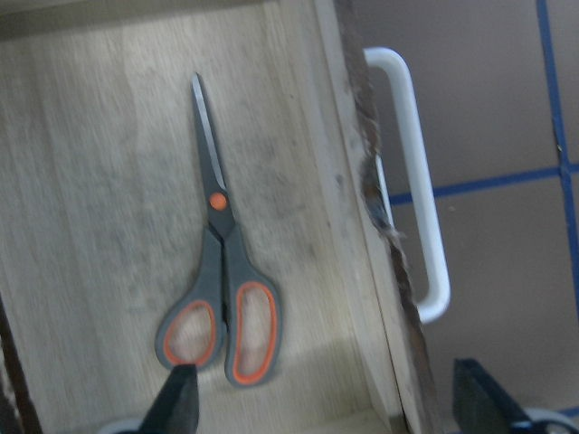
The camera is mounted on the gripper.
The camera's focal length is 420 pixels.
Given the spot at pixel x=177, y=282 and the spot at pixel x=388, y=256, return the one farther from the camera. Answer in a sentence. -> Between the spot at pixel x=177, y=282 and the spot at pixel x=388, y=256, the greater distance from the camera belongs to the spot at pixel x=177, y=282.
I'm wondering how far the spot at pixel x=498, y=246 is from the spot at pixel x=512, y=138. Report lengths in meters. Answer in a sentence. -> The 3D distance between the spot at pixel x=512, y=138 and the spot at pixel x=498, y=246 comes to 0.101 meters.
camera to the spot at pixel x=69, y=141 distance pls
Report lengths in meters. Answer in a sentence. -> Seen from the camera, the spot at pixel x=69, y=141 lies at a depth of 0.249 meters.
